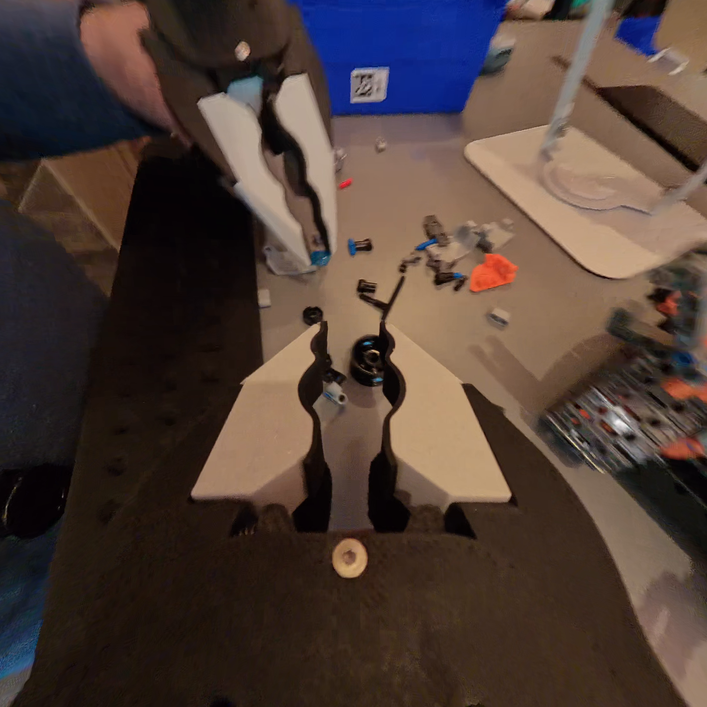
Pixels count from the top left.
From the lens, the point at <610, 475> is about 181 millimeters away.
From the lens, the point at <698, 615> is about 151 millimeters away.
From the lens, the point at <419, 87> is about 354 millimeters away.
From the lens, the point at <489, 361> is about 216 millimeters away.
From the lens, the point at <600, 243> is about 276 millimeters away.
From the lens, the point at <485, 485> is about 65 millimeters away.
